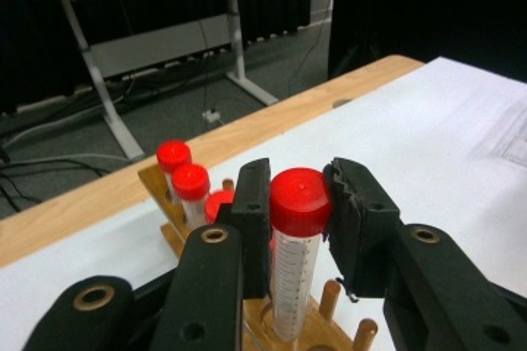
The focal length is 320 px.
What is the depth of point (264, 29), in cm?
235.2
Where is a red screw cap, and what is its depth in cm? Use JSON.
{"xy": [189, 176], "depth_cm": 18.1}
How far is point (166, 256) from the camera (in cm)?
29.8
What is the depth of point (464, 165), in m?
0.380
